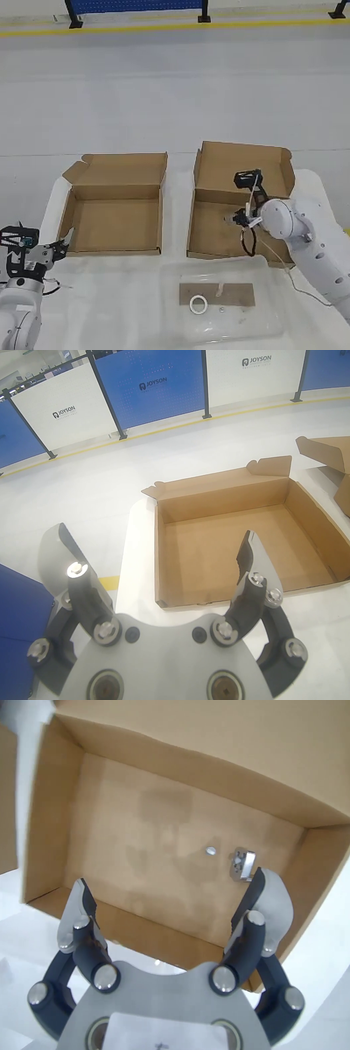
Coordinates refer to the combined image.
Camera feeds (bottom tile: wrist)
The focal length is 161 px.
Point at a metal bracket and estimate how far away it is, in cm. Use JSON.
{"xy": [242, 864], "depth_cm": 19.7}
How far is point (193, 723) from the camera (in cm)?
13.6
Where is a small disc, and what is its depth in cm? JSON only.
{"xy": [210, 850], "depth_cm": 21.4}
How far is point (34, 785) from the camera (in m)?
0.151
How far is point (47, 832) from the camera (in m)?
0.187
